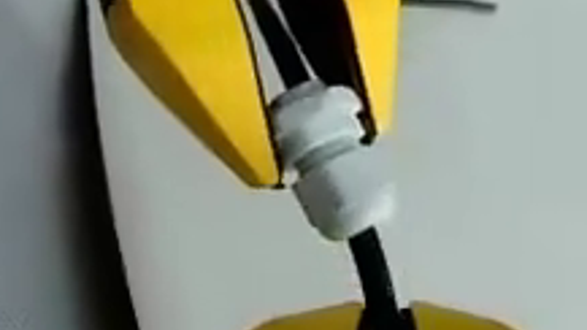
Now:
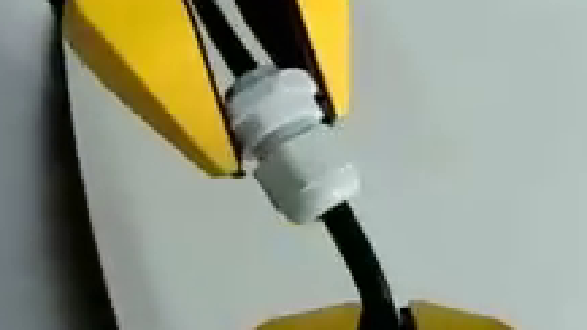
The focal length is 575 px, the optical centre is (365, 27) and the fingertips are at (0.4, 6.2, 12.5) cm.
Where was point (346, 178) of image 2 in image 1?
[383, 199]
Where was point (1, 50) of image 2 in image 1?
[26, 18]
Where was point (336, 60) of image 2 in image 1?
[382, 80]
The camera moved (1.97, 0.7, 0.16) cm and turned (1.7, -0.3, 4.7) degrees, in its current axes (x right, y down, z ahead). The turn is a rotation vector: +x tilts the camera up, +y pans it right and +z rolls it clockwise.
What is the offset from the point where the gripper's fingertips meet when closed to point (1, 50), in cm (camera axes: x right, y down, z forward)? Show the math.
In image 1: (26, 18)
Lens distortion: too large to triangulate
Depth by eye ≈ 28.1 cm
Right of the camera ≈ -20.8 cm
Down from the camera ≈ 1.3 cm
From the fingertips = (right, down, depth) - fingertips = (-20.8, 1.3, 28.1) - (0.4, 6.2, 12.5) = (-21.2, -4.9, 15.6) cm
Would the fingertips close on that exact spot? no
